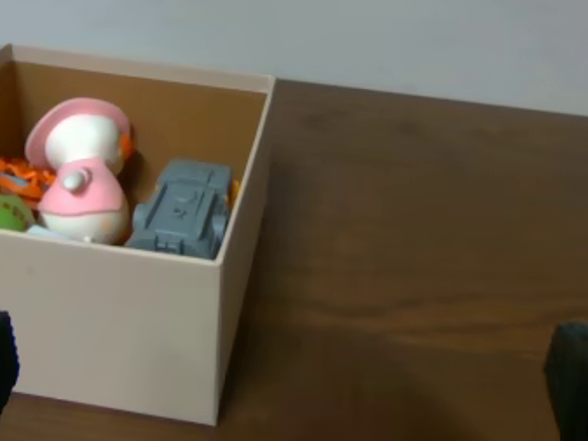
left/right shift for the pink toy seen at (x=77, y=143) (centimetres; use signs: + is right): -12.9
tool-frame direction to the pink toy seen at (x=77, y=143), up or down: down
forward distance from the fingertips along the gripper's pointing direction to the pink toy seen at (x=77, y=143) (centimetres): 25.9
